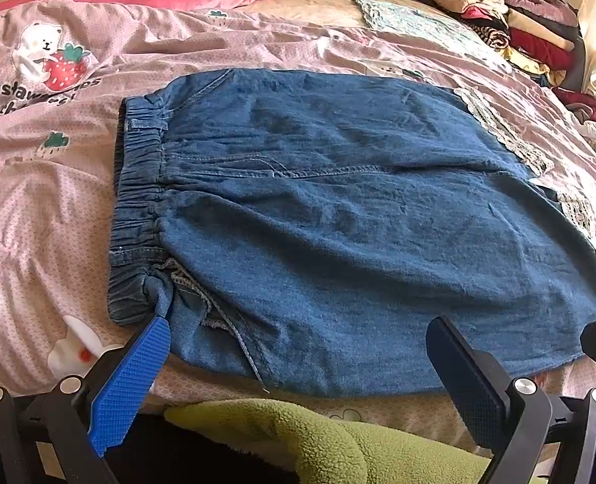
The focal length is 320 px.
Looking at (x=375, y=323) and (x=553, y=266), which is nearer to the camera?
(x=375, y=323)

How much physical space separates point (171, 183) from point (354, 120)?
0.209 meters

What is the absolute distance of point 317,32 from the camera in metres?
0.525

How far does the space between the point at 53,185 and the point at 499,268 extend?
0.380m

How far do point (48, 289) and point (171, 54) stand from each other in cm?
38.0

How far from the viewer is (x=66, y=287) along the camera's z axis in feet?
0.574

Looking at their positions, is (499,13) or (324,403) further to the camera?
(499,13)

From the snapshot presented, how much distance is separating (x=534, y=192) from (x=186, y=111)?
370 mm

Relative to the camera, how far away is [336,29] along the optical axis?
54.8 cm

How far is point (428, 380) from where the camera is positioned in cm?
16.8

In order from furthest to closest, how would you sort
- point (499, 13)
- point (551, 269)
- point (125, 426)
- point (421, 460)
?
point (499, 13) > point (551, 269) > point (421, 460) > point (125, 426)

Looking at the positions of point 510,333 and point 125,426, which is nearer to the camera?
point 125,426

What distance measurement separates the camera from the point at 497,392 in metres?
0.063

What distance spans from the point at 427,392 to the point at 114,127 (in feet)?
1.246

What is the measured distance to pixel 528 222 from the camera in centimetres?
25.4

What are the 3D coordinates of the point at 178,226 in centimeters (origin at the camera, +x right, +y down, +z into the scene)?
(-7.6, -0.9, 19.1)

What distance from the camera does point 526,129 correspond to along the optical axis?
1.290ft

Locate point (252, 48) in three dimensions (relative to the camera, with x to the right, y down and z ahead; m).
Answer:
(-0.067, -0.281, 0.393)

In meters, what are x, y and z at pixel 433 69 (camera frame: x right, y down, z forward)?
(0.247, -0.312, 0.475)

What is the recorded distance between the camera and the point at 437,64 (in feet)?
1.787

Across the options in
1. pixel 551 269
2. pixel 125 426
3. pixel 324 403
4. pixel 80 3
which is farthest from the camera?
pixel 80 3

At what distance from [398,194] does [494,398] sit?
20.3cm

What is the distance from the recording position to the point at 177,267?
0.578 feet
